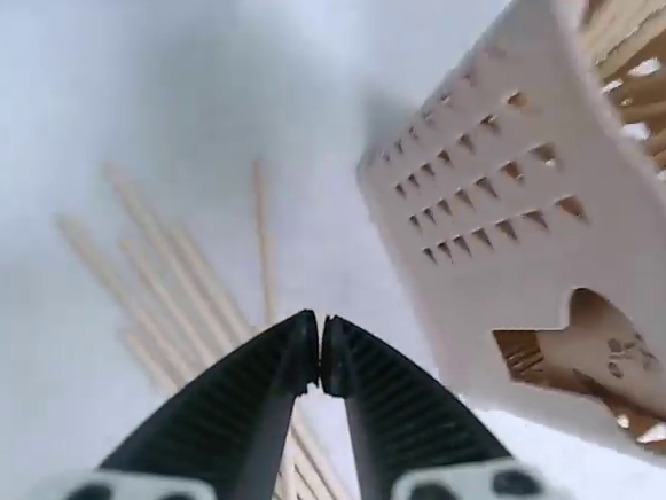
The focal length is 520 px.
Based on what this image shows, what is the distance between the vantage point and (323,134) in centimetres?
22.9

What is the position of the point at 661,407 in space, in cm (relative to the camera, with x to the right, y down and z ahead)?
(8.2, 3.9, 12.6)

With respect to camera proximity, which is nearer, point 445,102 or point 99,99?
point 445,102

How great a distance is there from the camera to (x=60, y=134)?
0.208 meters

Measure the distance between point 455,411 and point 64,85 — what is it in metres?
0.196

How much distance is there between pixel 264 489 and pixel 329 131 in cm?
16.4

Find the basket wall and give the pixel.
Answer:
(514, 206)

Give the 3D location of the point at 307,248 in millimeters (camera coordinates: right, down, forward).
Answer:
(-11, -1, 232)

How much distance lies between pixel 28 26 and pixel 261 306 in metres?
0.145

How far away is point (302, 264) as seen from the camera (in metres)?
0.232

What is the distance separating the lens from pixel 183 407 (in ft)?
0.325

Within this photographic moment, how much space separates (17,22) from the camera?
0.208m

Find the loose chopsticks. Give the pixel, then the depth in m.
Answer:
[148,265], 0.220 m

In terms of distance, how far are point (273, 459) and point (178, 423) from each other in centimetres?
2.1

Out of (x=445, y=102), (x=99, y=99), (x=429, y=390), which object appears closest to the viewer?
(x=429, y=390)

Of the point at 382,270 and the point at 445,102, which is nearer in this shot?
the point at 445,102

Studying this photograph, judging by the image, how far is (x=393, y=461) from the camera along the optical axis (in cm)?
8.5

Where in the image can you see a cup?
(571,357)

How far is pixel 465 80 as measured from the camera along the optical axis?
14.1 centimetres

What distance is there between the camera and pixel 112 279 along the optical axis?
0.712 ft
